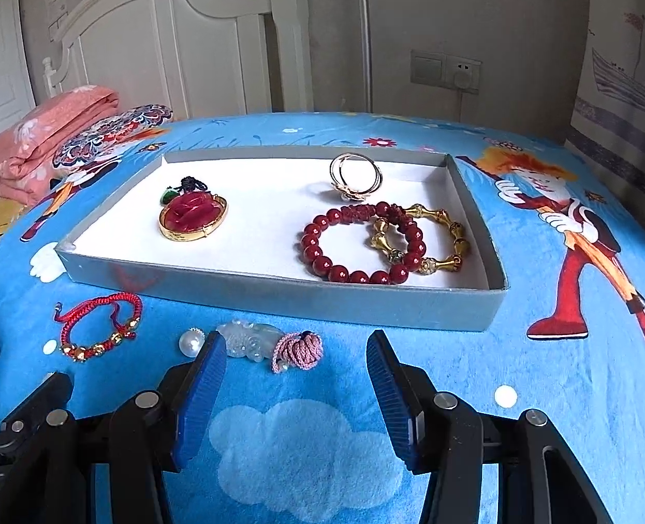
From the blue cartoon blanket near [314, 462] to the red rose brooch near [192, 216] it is 185 millimeters.
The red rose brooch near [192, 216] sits 222 millimeters from the camera.
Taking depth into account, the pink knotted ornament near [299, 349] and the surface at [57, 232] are 306 millimeters apart.
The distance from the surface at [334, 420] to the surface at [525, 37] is 851 millimeters.
